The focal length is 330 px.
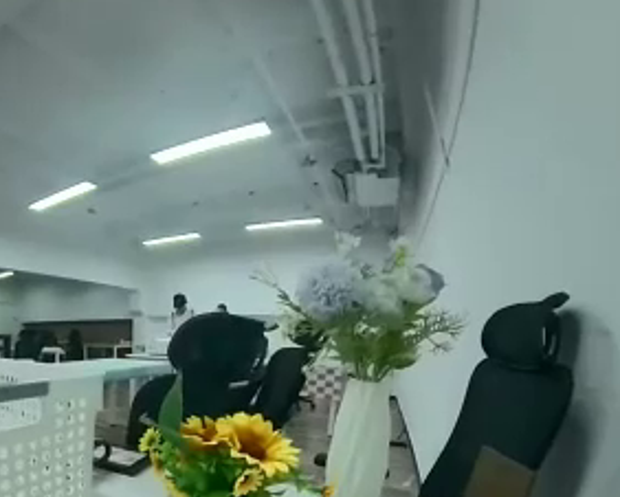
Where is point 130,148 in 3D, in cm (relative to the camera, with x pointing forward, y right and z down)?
(439.5, -231.2, -154.7)

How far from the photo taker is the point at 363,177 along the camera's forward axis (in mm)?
4343

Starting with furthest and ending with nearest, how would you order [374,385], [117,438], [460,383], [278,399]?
[117,438]
[460,383]
[278,399]
[374,385]

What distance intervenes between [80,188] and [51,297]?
2718 mm

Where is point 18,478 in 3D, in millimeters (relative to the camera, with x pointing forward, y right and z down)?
(158, -236, 183)

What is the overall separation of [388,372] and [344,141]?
174.51 inches

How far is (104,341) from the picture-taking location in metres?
5.259

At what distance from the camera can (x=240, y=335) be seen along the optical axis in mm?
770

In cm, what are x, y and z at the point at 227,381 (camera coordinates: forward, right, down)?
(76.6, -18.8, 32.0)

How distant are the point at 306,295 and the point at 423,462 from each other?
9.189ft

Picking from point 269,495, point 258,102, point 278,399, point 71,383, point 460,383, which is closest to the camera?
point 71,383

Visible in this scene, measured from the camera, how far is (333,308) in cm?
32.8

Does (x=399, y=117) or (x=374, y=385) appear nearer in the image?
(x=374, y=385)

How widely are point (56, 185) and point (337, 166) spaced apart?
4.199m

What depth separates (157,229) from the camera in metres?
6.104

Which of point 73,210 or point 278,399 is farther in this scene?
point 73,210

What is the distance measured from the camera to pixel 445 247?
2682 millimetres

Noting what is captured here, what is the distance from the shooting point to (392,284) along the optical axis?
355 mm

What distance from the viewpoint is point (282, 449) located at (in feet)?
1.009

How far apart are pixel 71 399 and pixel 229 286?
20.628 feet

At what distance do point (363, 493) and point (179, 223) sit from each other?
6.430 meters

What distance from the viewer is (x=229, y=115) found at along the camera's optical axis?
4177mm

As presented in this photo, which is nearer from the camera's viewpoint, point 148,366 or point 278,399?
point 278,399
